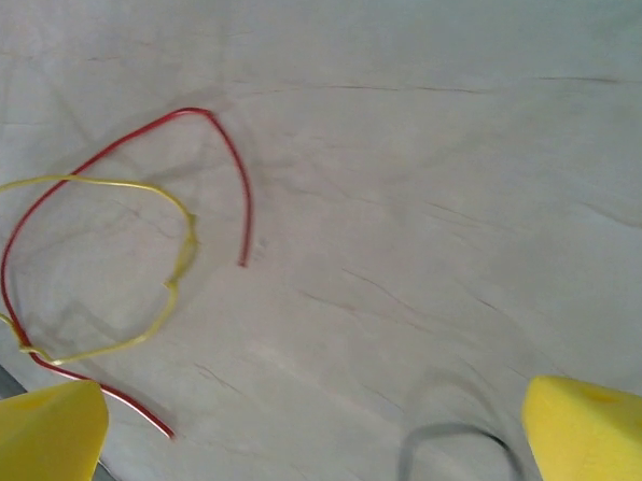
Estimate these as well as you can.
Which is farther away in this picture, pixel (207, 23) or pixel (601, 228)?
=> Pixel (207, 23) is further.
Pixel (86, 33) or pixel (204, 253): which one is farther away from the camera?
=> I think pixel (86, 33).
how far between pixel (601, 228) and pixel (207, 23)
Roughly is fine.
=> Close to 21 centimetres.
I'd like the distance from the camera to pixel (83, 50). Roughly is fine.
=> About 27 centimetres from the camera.
